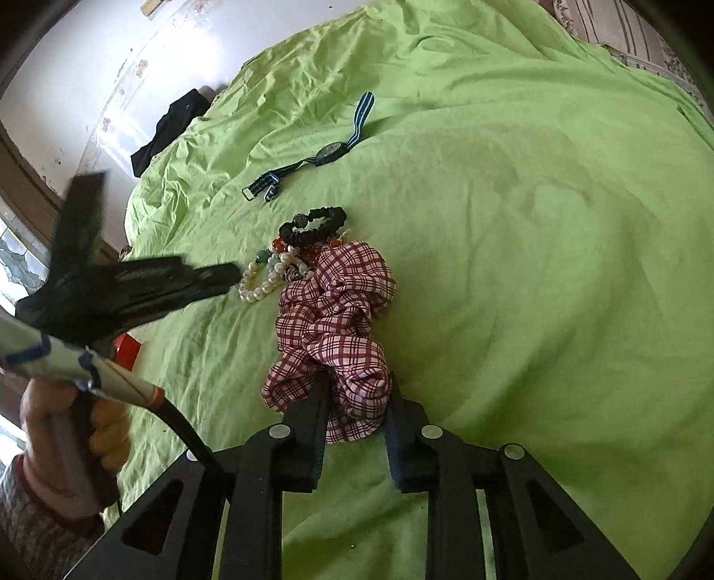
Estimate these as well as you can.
Query: how much behind the rumpled lime-green sheet at pixel (536, 232) is the dark garment at pixel (172, 129)
[1] 39 cm
[2] 113 cm
[3] 23 cm
[4] 67 cm
Result: [1] 39 cm
Query: Tell me the distance between the camera and the checked scrunchie at pixel (339, 312).
[1] 21 cm
[2] 39 cm
[3] 12 cm
[4] 7 cm
Result: [3] 12 cm
Query: If I'm looking through this camera, how far away is pixel (568, 271)?
[1] 9 cm
[2] 34 cm
[3] 68 cm
[4] 17 cm
Result: [1] 9 cm
